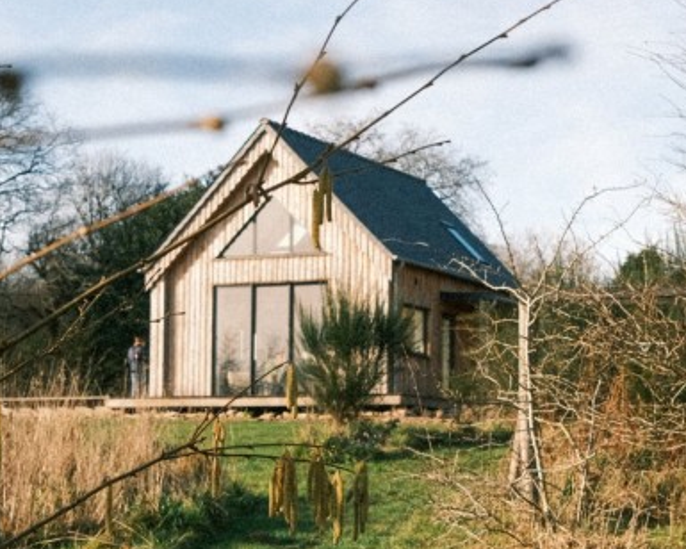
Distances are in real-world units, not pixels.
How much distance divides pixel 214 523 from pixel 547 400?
3.61m

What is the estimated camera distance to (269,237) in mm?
24761

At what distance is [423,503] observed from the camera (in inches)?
487

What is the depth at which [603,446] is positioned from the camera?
9.26 m

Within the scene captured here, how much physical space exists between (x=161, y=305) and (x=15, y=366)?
2363 centimetres

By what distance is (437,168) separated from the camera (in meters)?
39.9

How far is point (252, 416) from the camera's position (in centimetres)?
2225

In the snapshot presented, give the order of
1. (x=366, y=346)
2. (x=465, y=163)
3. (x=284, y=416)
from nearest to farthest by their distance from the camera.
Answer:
(x=366, y=346)
(x=284, y=416)
(x=465, y=163)

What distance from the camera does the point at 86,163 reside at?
3440cm

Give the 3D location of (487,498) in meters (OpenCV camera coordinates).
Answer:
(0.93, 1.45, 8.77)

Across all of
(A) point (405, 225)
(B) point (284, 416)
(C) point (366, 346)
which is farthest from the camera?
(A) point (405, 225)

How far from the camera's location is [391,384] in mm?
22933

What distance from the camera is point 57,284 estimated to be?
1170 inches

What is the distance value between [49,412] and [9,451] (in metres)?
1.33

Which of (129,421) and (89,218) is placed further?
(89,218)

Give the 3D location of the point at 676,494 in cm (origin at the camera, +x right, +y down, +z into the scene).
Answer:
(257, 170, 1050)

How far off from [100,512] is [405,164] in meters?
26.1

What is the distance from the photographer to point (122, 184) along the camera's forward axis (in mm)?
35020

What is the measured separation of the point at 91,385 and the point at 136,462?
16.9 meters

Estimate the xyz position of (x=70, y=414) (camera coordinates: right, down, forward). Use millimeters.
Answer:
(-2749, 1411, 13494)

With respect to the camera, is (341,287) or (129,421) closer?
(129,421)

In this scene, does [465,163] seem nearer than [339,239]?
No

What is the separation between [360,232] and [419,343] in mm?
2256
